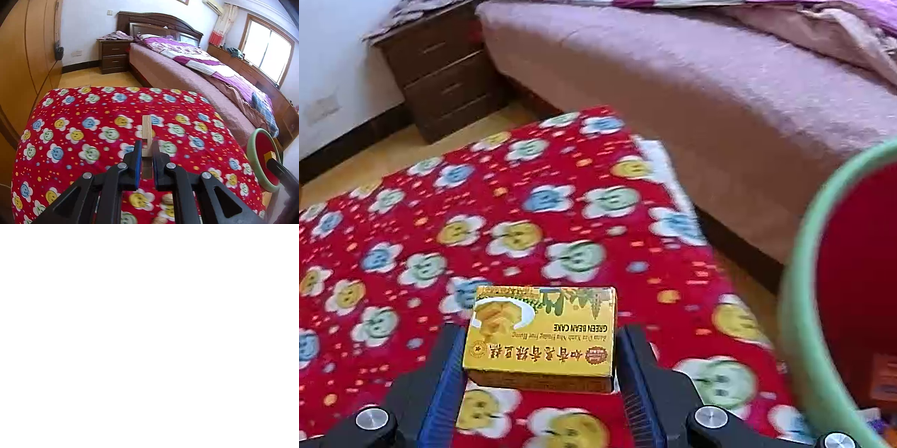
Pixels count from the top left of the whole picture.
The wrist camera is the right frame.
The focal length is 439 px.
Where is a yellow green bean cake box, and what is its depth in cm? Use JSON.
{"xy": [542, 337], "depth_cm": 10.9}
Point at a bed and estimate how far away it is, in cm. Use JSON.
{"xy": [698, 79], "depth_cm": 69.8}
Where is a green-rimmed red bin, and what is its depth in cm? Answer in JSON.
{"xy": [803, 291], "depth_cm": 18.4}
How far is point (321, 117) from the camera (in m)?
1.851
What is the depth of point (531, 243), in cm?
30.3
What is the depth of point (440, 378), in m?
0.088
